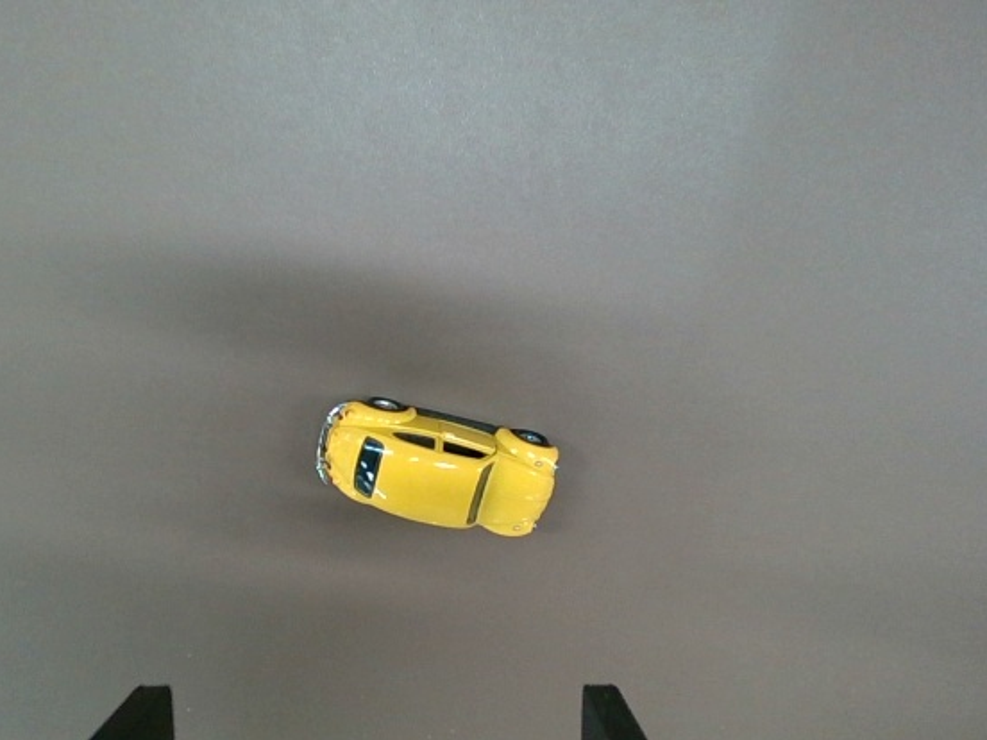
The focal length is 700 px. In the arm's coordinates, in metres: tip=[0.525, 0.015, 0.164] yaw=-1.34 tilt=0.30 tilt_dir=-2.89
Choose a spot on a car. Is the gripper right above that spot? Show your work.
Car: at (433, 469)
Going straight down, the gripper lands at: (395, 466)
Error right in the picture ≈ 0.015 m
Error up in the picture ≈ -0.001 m
Picture right, in the arm's axes = (cos(yaw), sin(yaw)) = (cos(-1.34), sin(-1.34)) = (0.229, -0.973)
Picture up, in the arm's axes = (-sin(yaw), cos(yaw)) = (0.973, 0.229)
Move = error right × picture right + error up × picture up = 0.015 × (0.229, -0.973) + (-0.001) × (0.973, 0.229) = (0.002, -0.015) m
Target = tip + move = (0.525, 0.015) + (0.002, -0.015) = (0.527, 0.000) m
Distance to move = √(0.002² + (-0.015)²) = 0.015 m
Lined up (within 0.02 m)? 0.015 < 0.02, so yes
